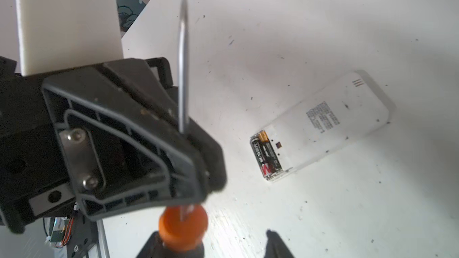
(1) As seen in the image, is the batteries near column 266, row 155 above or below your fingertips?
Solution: Above.
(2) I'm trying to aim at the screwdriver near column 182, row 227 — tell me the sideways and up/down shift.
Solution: 1.2 centimeters to the left, 1.1 centimeters up.
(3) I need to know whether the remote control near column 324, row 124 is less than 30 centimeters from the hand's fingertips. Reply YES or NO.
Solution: YES.
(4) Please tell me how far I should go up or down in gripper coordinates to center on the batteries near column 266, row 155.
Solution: 6.0 centimeters down.
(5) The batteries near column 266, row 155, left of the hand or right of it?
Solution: Right.
